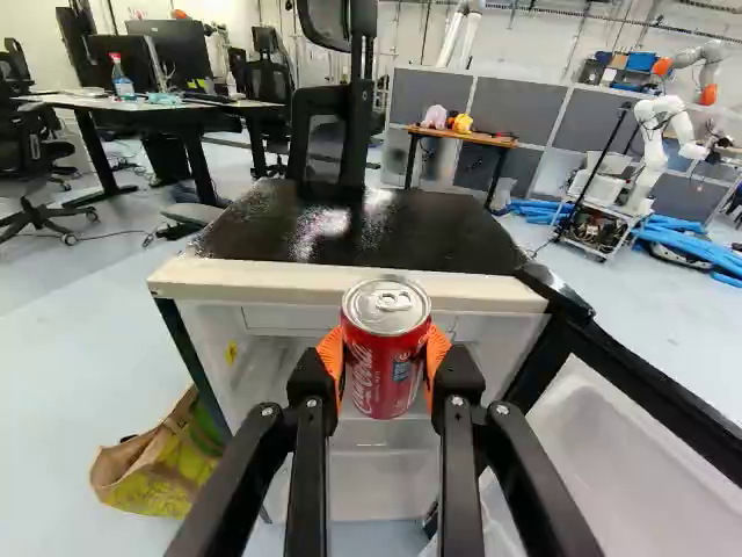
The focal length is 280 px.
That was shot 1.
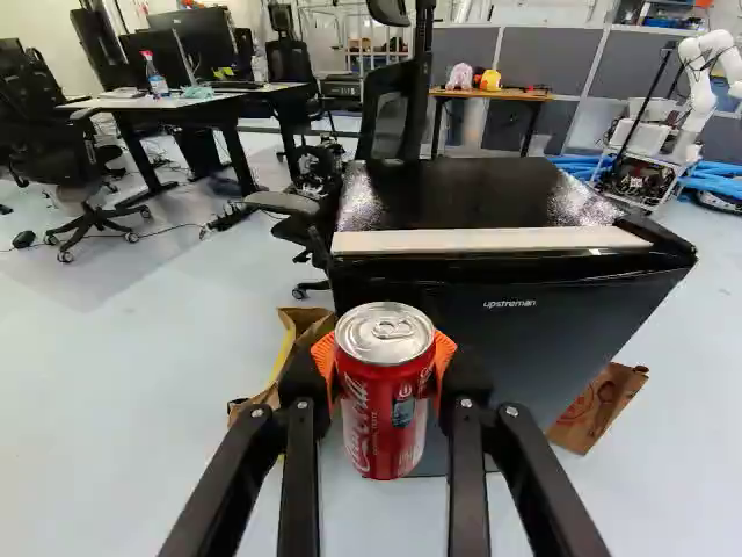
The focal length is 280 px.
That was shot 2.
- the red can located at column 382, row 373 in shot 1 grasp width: 4.6cm.
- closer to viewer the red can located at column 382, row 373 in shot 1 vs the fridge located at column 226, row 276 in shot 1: The red can.
